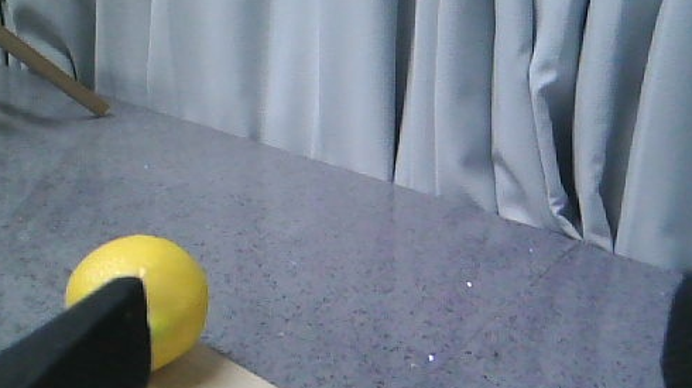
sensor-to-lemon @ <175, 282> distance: 0.33 m
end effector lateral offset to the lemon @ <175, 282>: Left: 0.11 m
